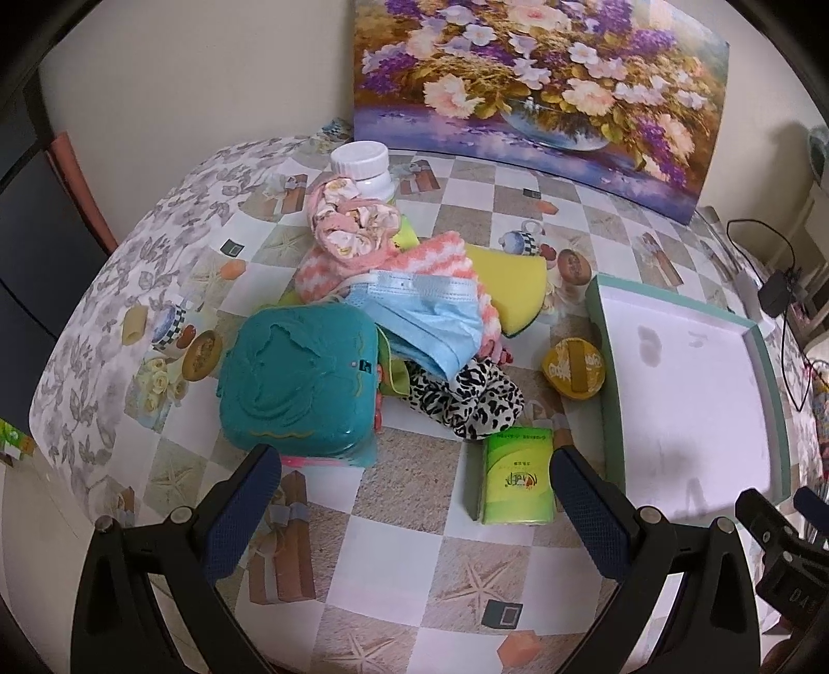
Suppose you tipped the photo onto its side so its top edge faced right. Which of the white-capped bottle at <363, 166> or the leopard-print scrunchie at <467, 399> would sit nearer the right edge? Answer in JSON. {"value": "the white-capped bottle"}
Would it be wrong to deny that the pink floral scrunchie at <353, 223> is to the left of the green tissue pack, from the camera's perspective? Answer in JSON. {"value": "yes"}
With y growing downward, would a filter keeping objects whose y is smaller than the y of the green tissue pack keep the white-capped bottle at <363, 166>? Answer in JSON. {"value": "yes"}
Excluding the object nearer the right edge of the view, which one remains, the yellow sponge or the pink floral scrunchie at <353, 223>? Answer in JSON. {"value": "the pink floral scrunchie"}
